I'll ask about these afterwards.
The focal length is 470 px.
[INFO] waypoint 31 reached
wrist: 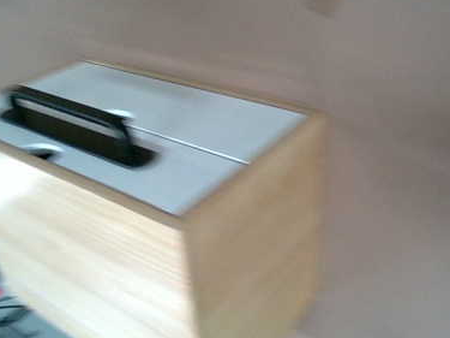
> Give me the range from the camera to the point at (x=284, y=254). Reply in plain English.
Roughly 46.0cm.
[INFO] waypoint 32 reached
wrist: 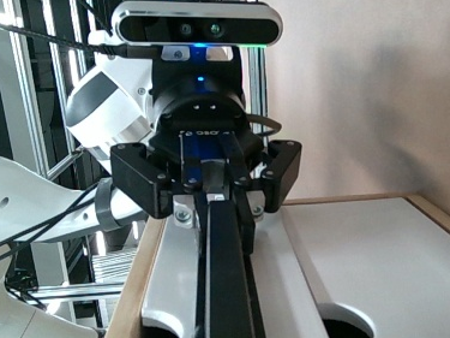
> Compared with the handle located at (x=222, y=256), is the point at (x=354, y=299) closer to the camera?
no
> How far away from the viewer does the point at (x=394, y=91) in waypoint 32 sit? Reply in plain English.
I'd say 38.5cm.
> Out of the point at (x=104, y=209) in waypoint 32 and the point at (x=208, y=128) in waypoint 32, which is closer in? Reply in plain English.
It looks like the point at (x=208, y=128) in waypoint 32 is nearer.
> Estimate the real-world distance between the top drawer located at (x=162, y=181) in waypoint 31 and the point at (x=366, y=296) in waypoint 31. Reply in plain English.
Best guess: 29.8cm.
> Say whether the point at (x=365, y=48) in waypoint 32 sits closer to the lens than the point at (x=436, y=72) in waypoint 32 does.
no
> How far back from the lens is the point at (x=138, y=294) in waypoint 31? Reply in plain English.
Estimated at 39.0cm.
